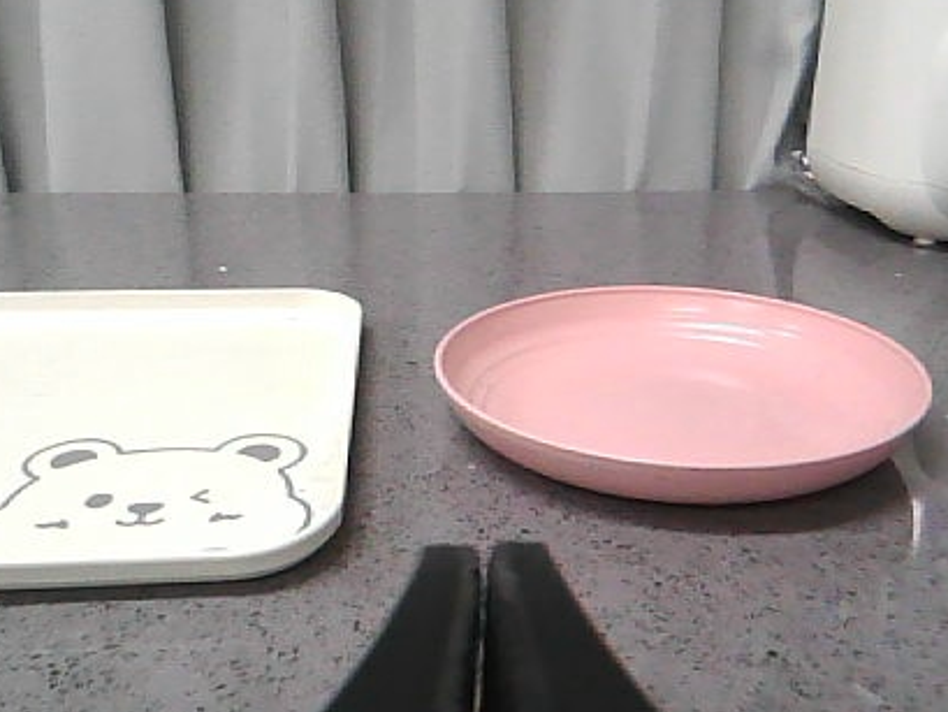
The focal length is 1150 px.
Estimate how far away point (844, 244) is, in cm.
74.3
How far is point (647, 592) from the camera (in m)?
0.361
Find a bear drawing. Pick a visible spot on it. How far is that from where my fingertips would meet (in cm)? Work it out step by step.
Where the fingertips would meet: pixel (488, 630), depth ≈ 12.0 cm
Bear drawing: pixel (98, 499), depth ≈ 40.7 cm
Ahead = object depth − fingertip depth = 40.7 − 12.0 = 28.7 cm
Right of the fingertips ≈ -13.7 cm
Down from the fingertips ≈ 2.5 cm
Straight-line distance = √(ahead² + right² + down²) = √(28.7² + (-13.7)² + 2.5²) = 31.9 cm
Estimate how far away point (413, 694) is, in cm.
8.6
